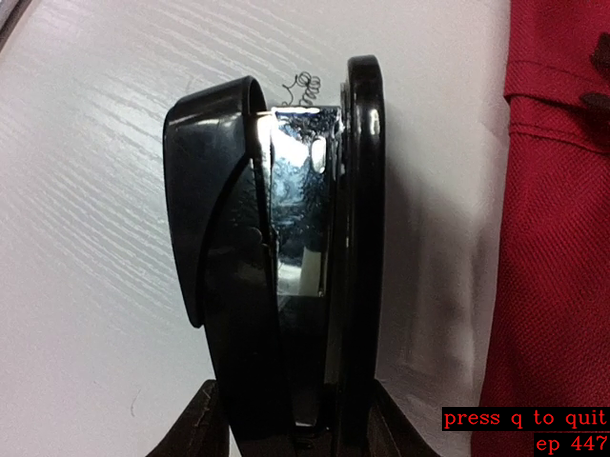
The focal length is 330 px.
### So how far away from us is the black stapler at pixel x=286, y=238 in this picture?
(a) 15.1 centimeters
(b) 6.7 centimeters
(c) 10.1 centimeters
b

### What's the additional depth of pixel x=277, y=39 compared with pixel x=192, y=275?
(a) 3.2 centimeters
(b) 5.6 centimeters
a

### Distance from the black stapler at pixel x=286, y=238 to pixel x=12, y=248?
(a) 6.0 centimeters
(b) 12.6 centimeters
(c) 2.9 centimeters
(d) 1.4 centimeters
b

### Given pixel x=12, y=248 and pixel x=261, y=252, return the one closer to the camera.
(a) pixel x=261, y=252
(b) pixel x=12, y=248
a

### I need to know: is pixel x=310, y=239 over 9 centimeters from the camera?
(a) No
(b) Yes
a

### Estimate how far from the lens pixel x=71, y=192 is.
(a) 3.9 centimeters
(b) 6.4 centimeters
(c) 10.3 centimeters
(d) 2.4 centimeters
c

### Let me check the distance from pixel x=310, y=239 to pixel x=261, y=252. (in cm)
1.0 centimeters

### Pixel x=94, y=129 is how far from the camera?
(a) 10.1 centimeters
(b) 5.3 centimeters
a

